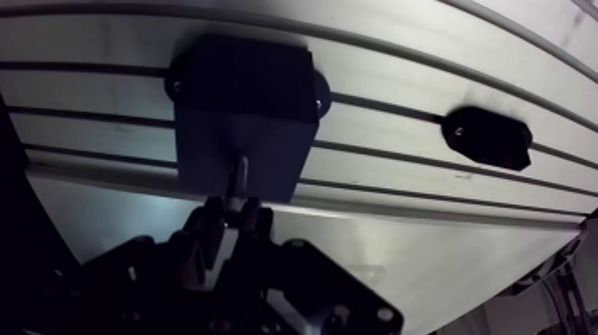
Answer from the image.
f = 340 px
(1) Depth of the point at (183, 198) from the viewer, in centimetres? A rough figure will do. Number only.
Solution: 32
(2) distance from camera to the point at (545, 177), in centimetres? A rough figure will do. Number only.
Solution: 33
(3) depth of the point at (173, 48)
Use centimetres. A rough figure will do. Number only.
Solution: 21
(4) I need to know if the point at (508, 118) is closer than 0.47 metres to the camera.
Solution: yes
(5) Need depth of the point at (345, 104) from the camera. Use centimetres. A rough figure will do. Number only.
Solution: 26
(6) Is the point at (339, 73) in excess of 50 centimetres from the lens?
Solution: no
